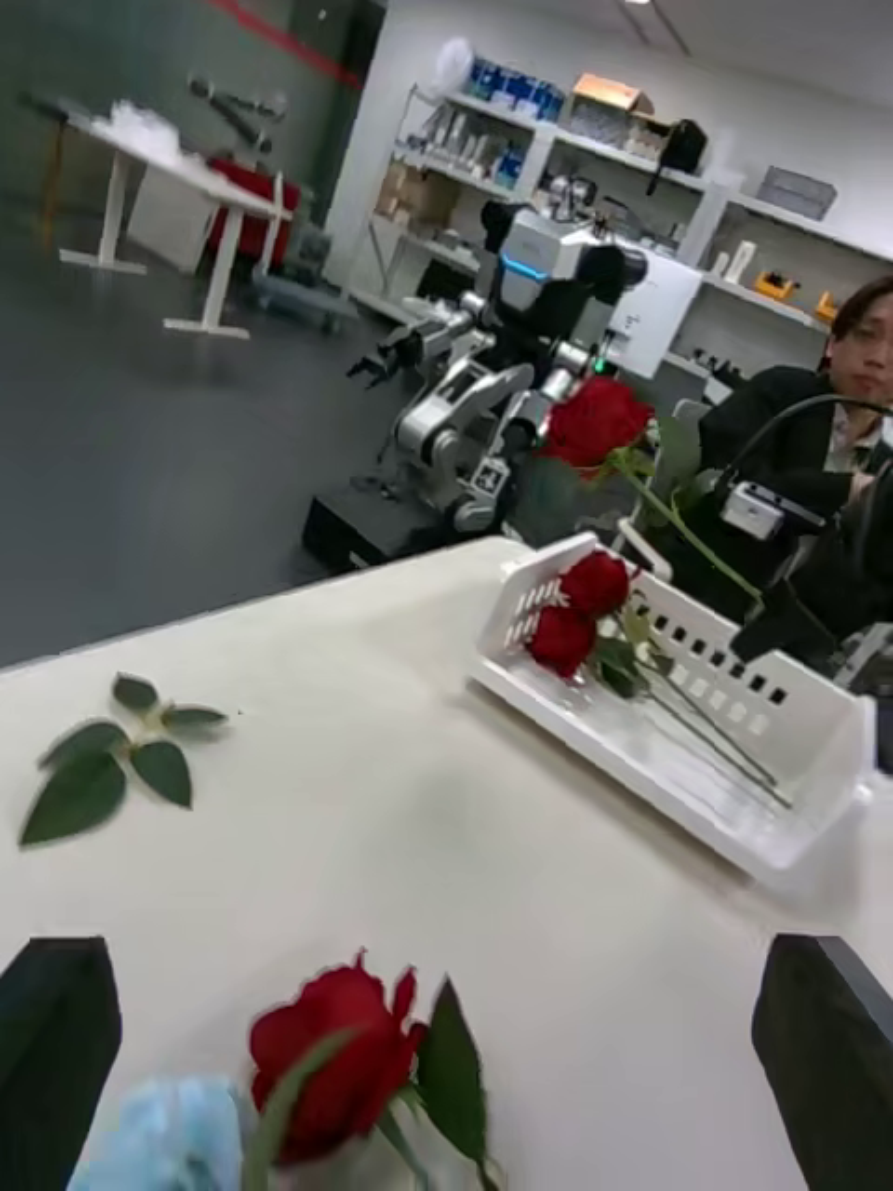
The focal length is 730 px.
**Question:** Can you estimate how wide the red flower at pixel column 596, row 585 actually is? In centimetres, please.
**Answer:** 6.8 centimeters

